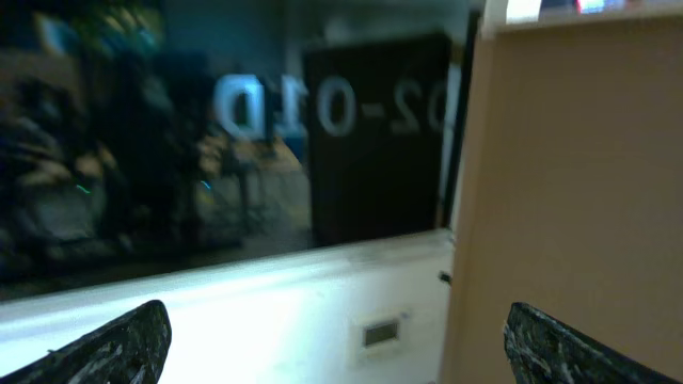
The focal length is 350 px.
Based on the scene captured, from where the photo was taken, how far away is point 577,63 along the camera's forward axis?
1.407 feet

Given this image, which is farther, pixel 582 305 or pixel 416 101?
pixel 416 101

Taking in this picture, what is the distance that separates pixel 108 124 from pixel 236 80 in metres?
0.19

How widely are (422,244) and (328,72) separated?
39.2 cm

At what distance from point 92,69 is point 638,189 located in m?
0.70

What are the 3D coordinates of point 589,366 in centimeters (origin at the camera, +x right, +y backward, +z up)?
(4.7, -6.4, -3.3)

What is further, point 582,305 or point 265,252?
point 265,252

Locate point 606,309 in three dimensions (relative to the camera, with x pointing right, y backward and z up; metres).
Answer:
(0.336, -0.429, -0.148)

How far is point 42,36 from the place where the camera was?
1.529ft

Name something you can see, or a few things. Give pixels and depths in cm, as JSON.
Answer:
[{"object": "wooden panel", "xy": [576, 181], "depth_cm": 44.9}]

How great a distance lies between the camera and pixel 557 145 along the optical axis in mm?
469

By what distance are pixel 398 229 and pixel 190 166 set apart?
411 millimetres

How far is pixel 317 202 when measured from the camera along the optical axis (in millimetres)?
615

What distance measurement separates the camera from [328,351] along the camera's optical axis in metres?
0.67

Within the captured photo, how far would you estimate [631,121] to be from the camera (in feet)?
1.24

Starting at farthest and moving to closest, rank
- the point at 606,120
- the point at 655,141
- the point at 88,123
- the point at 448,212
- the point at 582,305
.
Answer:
the point at 448,212
the point at 88,123
the point at 582,305
the point at 606,120
the point at 655,141

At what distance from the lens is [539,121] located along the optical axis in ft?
1.62

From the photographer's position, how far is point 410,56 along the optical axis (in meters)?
0.58
